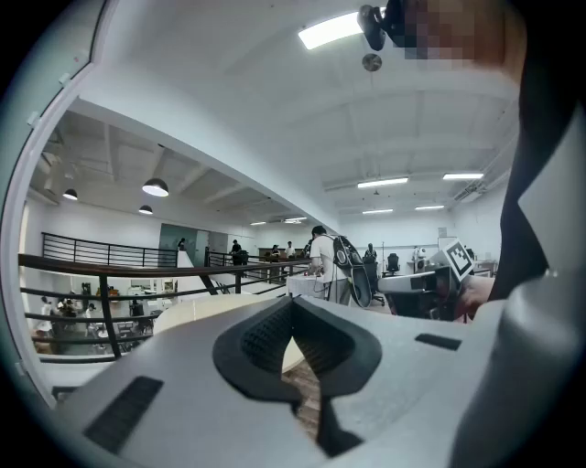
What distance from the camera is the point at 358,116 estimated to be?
2.087 metres

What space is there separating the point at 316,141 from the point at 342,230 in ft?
16.089

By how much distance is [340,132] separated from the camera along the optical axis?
8.383 feet

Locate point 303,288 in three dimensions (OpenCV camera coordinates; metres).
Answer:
(0.174, 0.895, 2.118)

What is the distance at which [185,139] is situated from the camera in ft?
3.297

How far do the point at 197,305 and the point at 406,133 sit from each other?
454.4 cm

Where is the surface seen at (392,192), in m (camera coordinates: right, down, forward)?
(4.076, -1.652, 4.837)

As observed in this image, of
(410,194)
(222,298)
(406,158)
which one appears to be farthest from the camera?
(410,194)

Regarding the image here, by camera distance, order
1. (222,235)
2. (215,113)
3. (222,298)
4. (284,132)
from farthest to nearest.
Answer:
1. (222,235)
2. (284,132)
3. (215,113)
4. (222,298)

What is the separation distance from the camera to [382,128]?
2248mm

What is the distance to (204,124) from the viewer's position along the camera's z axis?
3.860 feet

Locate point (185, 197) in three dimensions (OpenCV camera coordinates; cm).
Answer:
(-524.5, -170.8, 568.7)

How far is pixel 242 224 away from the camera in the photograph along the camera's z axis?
826.2 centimetres

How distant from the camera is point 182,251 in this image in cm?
526.6

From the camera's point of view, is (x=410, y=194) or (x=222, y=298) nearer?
(x=222, y=298)

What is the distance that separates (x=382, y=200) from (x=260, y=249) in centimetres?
685.5

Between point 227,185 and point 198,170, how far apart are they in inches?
50.34

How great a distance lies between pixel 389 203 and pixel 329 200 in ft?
10.091

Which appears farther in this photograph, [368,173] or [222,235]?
[222,235]

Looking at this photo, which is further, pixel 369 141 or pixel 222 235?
pixel 222 235

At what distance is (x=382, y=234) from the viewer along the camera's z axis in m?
6.158

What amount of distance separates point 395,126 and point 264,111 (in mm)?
2706

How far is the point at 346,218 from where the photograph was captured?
22.616 ft
